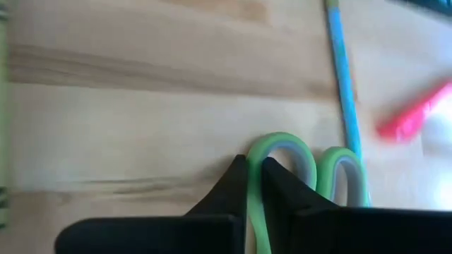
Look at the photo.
In this image, the green-handled scissors at (x=318, y=175) sits on the gripper's right.
From the lens, the green-handled scissors at (x=318, y=175) is about 115 mm away.
